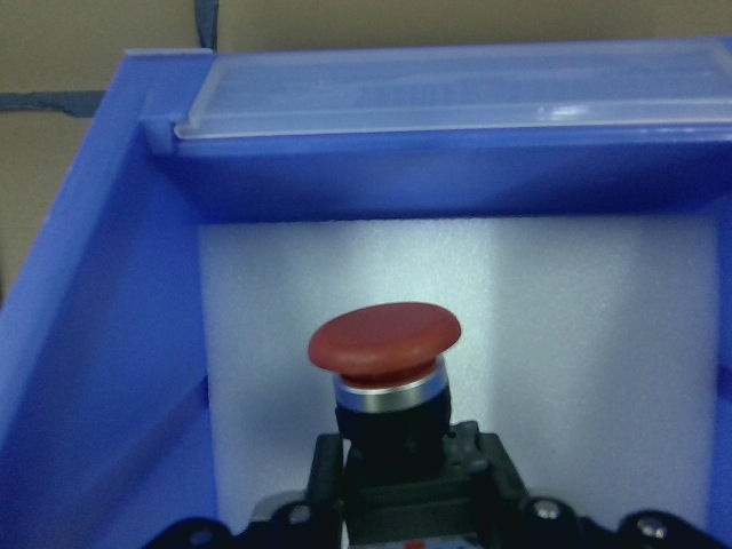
what is distance of the spot at pixel 480,37 to the camera
I need it in metres. Digits only.
Answer: 0.199
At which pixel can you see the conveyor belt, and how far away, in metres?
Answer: Can't see any conveyor belt.
The spot at pixel 491,504 is how far from the spot at pixel 424,208? I need it in metres. Digits only.
Answer: 0.090
Is a red-capped button in the frame? (yes/no)
Answer: Yes.
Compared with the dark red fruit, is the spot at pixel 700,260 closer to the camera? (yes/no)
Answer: Dark red fruit not found.
